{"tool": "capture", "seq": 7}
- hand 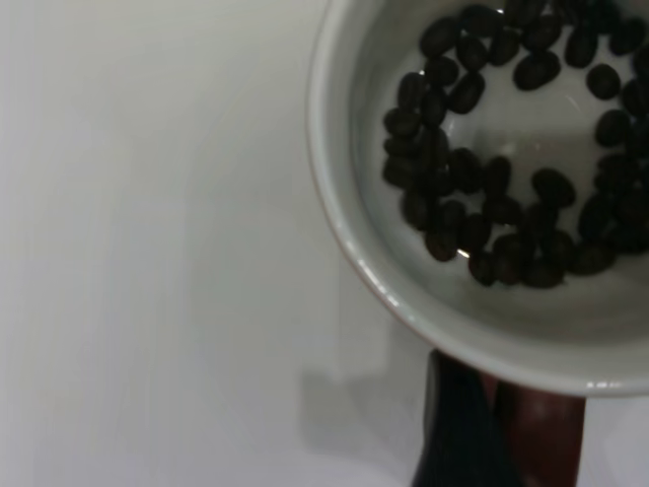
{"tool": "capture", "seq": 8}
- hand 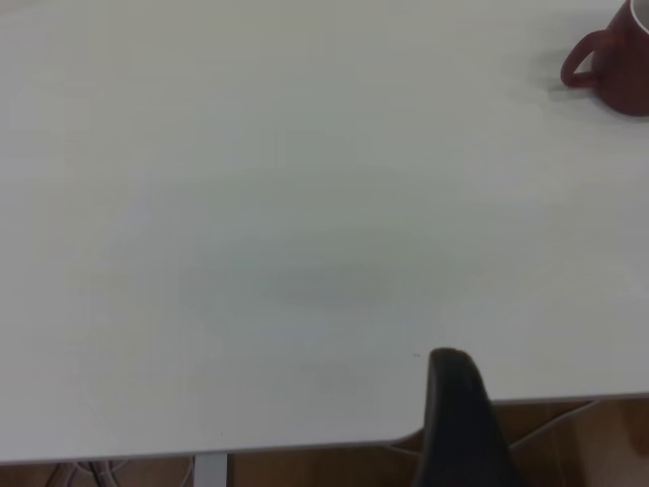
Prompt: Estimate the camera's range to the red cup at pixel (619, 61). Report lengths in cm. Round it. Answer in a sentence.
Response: I'd say 48 centimeters.

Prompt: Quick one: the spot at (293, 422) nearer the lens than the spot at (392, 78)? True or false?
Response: True

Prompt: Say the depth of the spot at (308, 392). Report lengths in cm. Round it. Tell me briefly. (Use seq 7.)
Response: Roughly 16 centimeters from the viewpoint.

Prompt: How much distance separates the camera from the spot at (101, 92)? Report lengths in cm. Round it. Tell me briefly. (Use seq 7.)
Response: Depth: 17 centimeters.

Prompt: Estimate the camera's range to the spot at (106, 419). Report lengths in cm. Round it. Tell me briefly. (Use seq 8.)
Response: Maybe 42 centimeters.

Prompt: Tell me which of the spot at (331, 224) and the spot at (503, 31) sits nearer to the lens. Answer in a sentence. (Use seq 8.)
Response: The spot at (331, 224) is in front.

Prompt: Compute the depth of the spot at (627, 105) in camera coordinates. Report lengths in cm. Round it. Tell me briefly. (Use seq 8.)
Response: 51 centimeters from the camera.

